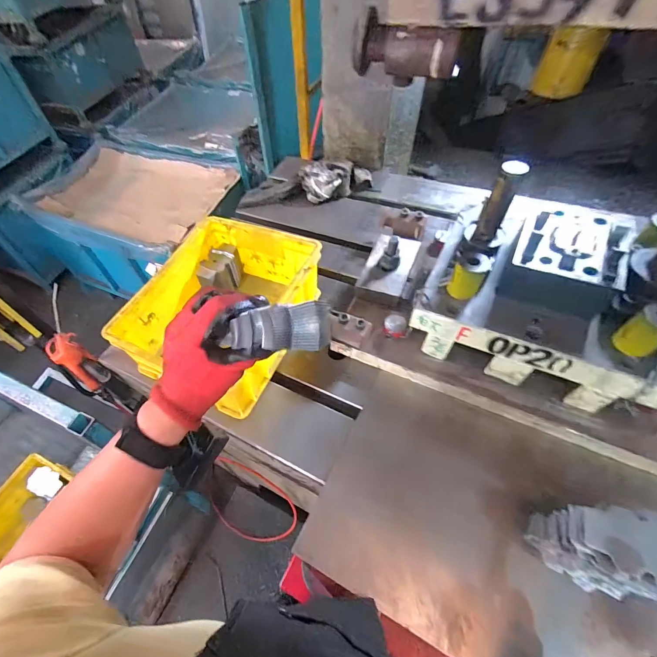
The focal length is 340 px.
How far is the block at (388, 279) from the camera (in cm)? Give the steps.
Edge pixels: (401, 237), (378, 297)
True size: about 12.0 cm
Apparent size = sqrt((401 - 378)^2 + (297 - 237)^2) = 64 px
Distance = focal length * true size / apparent size = 340 * 12.0 / 64 = 63.8 cm
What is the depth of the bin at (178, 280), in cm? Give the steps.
Edge pixels: (316, 241), (218, 411)
True size: about 36.3 cm
Apparent size = sqrt((316 - 218)^2 + (411 - 241)^2) = 196 px
Distance = focal length * true size / apparent size = 340 * 36.3 / 196 = 63.0 cm
